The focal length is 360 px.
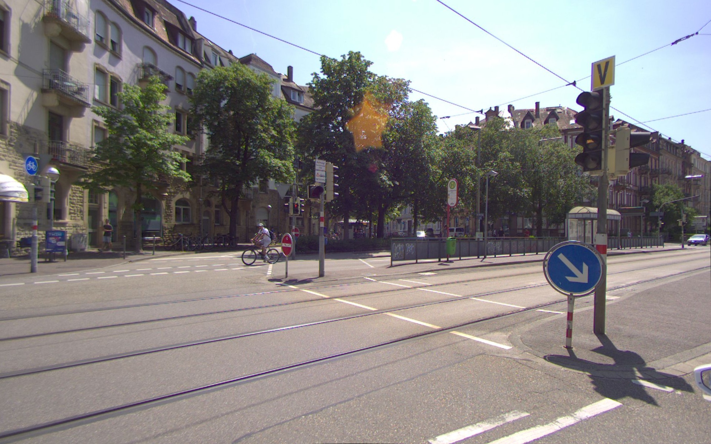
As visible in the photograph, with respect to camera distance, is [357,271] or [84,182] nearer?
[357,271]

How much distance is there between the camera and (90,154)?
71.3ft

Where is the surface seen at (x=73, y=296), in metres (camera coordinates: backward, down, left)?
(-7.41, 1.41, 5.79)

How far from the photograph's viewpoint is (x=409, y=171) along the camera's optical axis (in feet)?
88.5

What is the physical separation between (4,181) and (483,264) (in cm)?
2004

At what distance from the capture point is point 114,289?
27.8ft

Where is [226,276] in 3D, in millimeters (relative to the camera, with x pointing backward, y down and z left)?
(-10687, 1474, 3856)

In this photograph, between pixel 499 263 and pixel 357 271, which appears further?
pixel 499 263

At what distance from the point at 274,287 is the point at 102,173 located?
16.0 meters

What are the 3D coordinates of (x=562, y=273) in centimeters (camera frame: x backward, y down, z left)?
(-460, 59, -257)

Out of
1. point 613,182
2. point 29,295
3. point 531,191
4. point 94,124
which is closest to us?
point 29,295

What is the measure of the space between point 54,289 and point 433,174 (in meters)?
22.5

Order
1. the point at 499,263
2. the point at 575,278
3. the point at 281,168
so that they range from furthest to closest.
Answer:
the point at 281,168 → the point at 499,263 → the point at 575,278

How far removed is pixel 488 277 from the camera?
11.0m

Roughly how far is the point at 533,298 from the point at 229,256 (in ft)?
48.6

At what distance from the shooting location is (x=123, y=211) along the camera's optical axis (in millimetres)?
24616

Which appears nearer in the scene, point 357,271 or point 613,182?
point 357,271

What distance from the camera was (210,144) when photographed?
101 feet

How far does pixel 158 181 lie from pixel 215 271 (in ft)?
59.3

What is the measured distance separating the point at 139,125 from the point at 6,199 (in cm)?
694

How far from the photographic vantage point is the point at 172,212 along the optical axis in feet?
96.1

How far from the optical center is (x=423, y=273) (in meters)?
11.9

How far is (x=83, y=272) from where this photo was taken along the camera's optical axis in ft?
38.5
